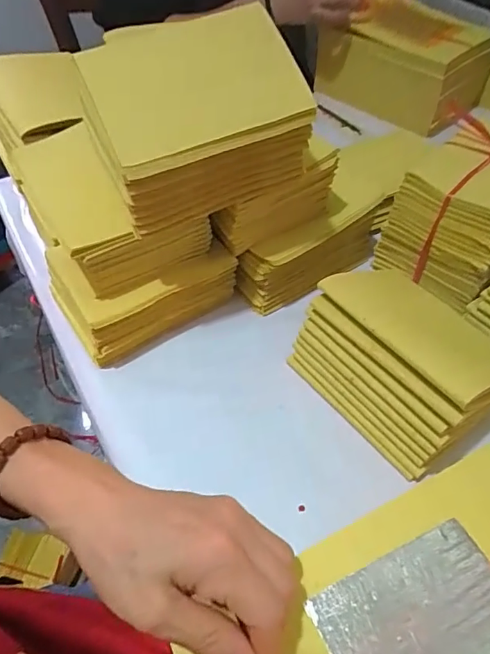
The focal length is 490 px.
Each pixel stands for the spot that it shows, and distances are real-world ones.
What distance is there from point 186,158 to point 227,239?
11.8 cm

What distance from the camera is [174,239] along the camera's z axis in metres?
0.454

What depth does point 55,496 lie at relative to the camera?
0.238m

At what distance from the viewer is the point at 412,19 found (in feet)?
2.595

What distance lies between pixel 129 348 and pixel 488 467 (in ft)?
1.073

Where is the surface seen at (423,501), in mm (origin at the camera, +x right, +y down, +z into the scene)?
(109, 106, 298)

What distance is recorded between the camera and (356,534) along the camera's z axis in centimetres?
28.7

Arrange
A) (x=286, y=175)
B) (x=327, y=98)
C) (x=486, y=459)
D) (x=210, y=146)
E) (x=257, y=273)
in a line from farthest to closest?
(x=327, y=98) → (x=257, y=273) → (x=286, y=175) → (x=210, y=146) → (x=486, y=459)

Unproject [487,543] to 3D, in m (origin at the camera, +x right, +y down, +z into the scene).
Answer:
(0.141, 0.126, 0.284)

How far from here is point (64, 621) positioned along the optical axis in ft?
1.421

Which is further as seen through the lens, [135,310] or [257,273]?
[257,273]

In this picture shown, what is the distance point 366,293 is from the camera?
44.9cm

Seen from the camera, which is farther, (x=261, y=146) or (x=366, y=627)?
(x=261, y=146)

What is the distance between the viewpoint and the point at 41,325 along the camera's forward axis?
1676 mm

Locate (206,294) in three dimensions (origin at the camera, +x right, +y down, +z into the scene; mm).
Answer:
(-40, -34, 505)

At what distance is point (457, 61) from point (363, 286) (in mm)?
481

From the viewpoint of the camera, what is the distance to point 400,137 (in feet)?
2.217

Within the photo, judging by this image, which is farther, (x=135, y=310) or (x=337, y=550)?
(x=135, y=310)

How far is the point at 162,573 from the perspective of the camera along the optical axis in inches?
8.35

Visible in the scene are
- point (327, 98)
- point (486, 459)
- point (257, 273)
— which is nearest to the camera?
point (486, 459)

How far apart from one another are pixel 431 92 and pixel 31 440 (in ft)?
2.424

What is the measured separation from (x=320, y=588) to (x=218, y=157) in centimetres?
30.0

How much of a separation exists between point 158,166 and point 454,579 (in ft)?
1.064
